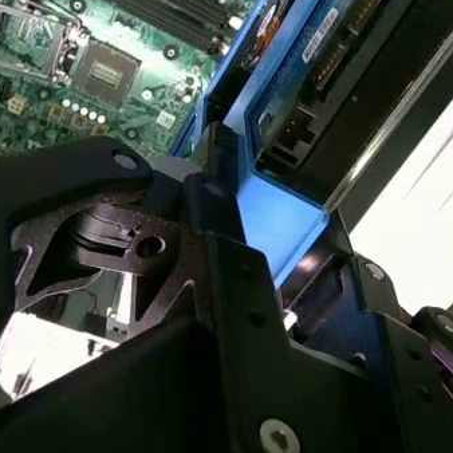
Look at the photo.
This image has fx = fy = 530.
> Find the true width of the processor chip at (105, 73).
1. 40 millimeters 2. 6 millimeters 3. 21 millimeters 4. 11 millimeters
1. 40 millimeters
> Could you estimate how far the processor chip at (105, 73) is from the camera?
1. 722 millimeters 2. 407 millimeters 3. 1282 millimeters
2. 407 millimeters
